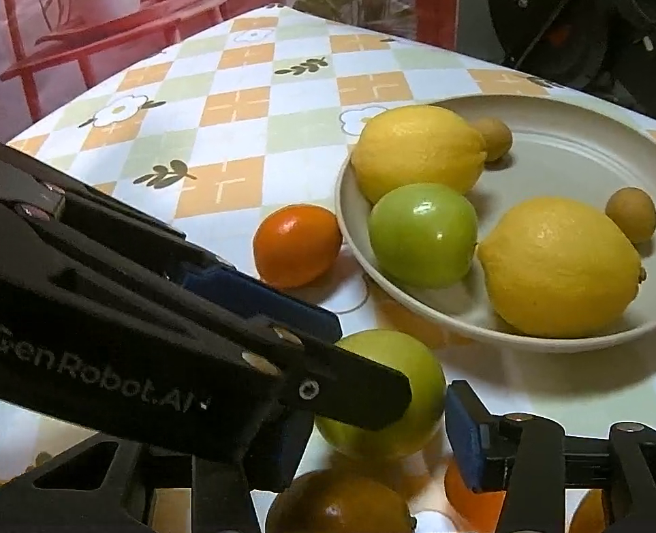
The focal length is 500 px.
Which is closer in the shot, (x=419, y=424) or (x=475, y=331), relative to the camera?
(x=419, y=424)

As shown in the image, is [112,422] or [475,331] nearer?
[112,422]

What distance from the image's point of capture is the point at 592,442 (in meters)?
0.089

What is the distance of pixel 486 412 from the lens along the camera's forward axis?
11.6 centimetres

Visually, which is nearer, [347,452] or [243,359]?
[243,359]

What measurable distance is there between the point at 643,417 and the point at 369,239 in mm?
145

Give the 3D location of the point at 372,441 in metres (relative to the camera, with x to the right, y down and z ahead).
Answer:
(0.013, 0.053, 0.147)

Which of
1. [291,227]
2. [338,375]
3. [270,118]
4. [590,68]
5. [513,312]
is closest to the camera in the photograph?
[338,375]

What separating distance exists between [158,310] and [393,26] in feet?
3.537

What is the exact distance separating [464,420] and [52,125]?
1.580 ft

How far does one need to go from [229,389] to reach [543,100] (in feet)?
0.958

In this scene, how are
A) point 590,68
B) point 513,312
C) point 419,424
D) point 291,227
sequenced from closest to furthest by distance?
point 419,424, point 513,312, point 291,227, point 590,68

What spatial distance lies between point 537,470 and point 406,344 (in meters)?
0.079

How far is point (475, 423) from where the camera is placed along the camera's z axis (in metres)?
0.110

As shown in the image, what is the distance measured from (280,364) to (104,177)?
302mm

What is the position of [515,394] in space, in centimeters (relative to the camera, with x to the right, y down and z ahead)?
(7.4, 5.1, 18.8)

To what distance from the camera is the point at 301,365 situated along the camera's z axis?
0.108 m

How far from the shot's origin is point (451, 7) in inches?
39.81

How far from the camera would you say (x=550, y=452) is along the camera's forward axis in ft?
0.267

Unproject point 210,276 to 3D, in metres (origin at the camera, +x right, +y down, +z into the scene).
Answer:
(-0.037, 0.003, 0.159)

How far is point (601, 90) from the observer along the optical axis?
3.593 feet

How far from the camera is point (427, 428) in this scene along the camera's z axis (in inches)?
5.81

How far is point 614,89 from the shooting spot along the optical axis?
1086mm
